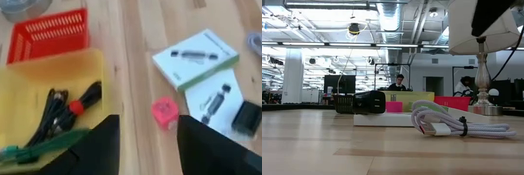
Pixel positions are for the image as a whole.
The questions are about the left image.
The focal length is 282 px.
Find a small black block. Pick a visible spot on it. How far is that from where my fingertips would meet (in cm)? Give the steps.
Where the fingertips would meet: pixel (151, 128), depth ≈ 11.0 cm
Small black block: pixel (248, 117), depth ≈ 37.3 cm
Forward = object depth - fingertip depth = 37.3 - 11.0 = 26.3 cm
Right of the fingertips ≈ 15.4 cm
Down from the fingertips ≈ 3.1 cm
Distance = √(forward² + right² + down²) = √(26.3² + 15.4² + 3.1²) = 30.6 cm
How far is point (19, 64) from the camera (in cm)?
48.9
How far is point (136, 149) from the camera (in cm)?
43.2
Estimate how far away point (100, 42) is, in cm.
56.2
